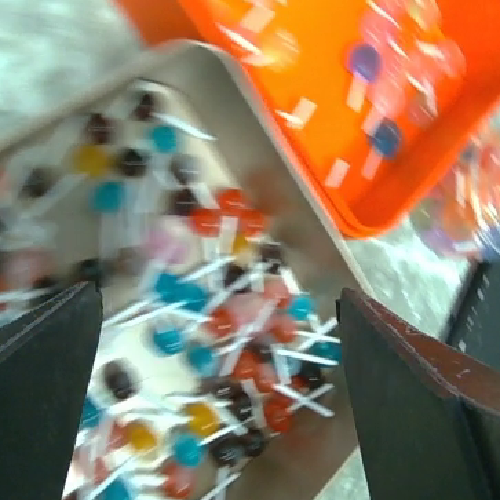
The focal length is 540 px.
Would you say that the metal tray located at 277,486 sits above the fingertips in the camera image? No.
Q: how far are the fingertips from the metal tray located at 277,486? That's about 133 millimetres.
